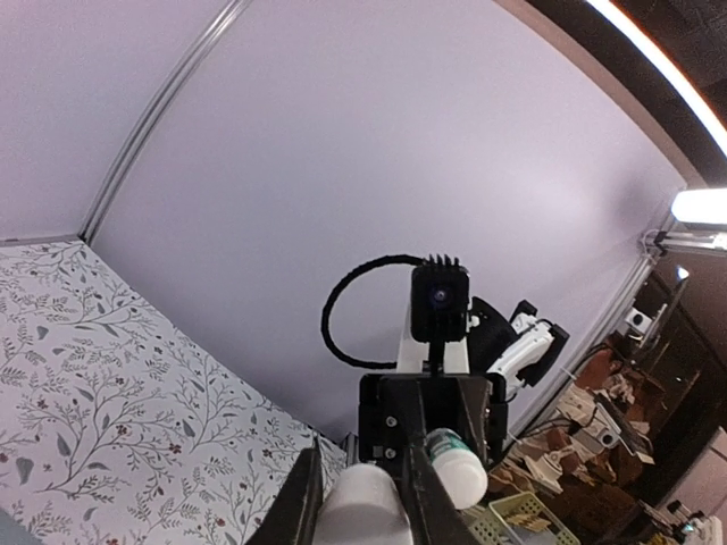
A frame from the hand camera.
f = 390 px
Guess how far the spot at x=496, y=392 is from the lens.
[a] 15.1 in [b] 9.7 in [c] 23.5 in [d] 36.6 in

[b]

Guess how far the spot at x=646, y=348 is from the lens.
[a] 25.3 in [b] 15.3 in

[a]

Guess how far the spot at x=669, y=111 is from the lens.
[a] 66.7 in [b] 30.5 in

[a]

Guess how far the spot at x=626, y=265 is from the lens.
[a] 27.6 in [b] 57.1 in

[a]

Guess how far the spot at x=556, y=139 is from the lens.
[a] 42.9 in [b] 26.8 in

[b]

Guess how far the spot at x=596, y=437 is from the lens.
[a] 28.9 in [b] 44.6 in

[a]

